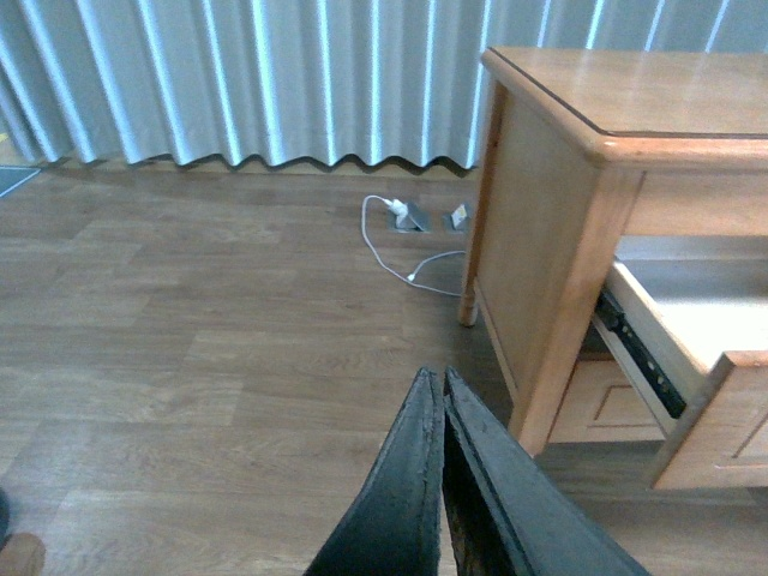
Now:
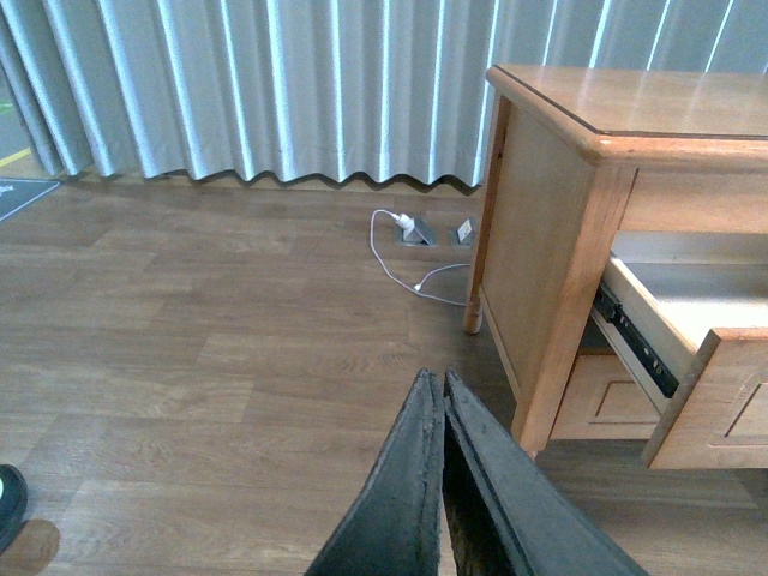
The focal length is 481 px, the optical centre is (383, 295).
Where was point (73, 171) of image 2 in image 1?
[53, 157]
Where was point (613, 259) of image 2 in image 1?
[616, 264]
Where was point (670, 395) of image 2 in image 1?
[676, 416]
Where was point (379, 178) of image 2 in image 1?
[371, 160]
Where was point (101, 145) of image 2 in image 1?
[81, 131]
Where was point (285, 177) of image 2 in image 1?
[273, 160]
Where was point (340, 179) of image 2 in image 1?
[330, 162]
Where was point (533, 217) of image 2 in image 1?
[531, 215]
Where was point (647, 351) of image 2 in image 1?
[652, 365]
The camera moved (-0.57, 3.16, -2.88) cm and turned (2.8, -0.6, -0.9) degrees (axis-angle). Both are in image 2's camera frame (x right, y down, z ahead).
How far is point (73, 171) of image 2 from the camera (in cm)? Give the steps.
In image 1: (53, 157)
Lens distortion: small
With the camera's turn undone = (53, 157) rotated by (-2.8, 0.6, 0.9) degrees = (66, 178)
Shift in x = 66 - 73 = -7 px, too small to triangulate
Depth ≈ 160.4 cm
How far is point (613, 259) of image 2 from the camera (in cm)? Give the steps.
In image 1: (616, 264)
Lens distortion: small
With the camera's turn undone = (616, 264) rotated by (-2.8, 0.6, 0.9) degrees = (622, 291)
Shift in y = 291 - 259 = 32 px
Pixels from centre = 291 - 295 = -4 px
Depth = (focal length × move down - pixels from centre × move ahead) / shift = (481 × 3.16 - (-4) × (-2.88)) / 32 = (1519.96 - 11.52) / 32 = 1508.44 / 32 = 47.1 cm
